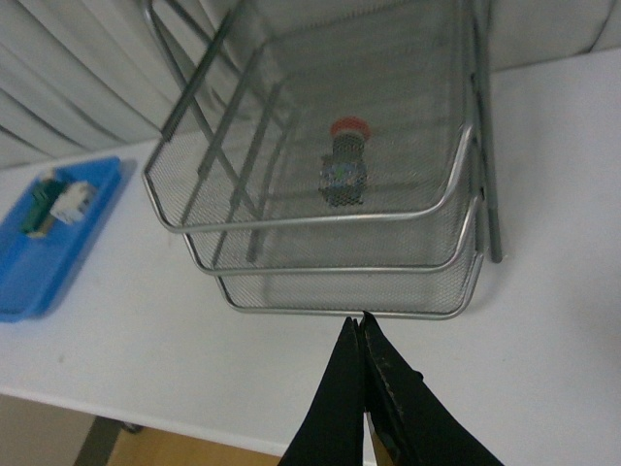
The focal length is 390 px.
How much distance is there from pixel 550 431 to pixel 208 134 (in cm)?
40.9

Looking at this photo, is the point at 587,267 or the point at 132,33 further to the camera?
the point at 132,33

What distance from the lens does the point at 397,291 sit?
1.281ft

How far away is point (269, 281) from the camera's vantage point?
0.461 metres

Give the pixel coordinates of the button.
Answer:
(344,165)

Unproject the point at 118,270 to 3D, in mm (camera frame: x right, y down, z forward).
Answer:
(-292, 50, 585)

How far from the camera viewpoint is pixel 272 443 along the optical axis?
0.362 m

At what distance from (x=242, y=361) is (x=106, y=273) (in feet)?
1.006

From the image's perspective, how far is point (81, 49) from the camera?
1.823 feet

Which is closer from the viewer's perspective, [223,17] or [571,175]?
[571,175]

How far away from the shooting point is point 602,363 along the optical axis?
0.977ft

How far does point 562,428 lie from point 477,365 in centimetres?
7.1

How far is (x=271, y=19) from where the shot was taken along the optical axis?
0.472 meters

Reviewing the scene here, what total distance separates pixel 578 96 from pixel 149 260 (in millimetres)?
589

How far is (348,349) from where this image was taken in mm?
84

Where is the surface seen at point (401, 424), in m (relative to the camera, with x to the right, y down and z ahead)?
(0.015, 0.031, 0.064)

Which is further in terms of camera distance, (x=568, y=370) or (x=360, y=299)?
(x=360, y=299)

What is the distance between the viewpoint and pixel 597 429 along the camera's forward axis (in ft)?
0.915
